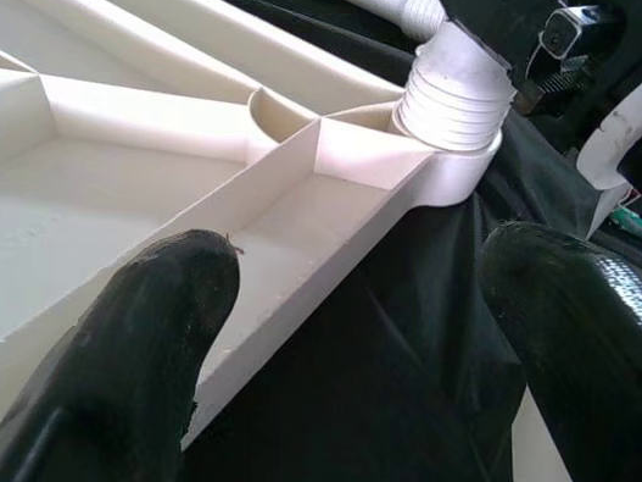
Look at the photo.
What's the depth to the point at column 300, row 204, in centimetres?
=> 23.2 centimetres.
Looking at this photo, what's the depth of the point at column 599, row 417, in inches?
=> 2.6 inches.
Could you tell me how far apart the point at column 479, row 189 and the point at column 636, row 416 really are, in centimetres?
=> 24.7 centimetres.
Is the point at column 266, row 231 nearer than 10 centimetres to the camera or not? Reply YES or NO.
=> NO.
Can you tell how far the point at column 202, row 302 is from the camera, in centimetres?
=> 8.2 centimetres.
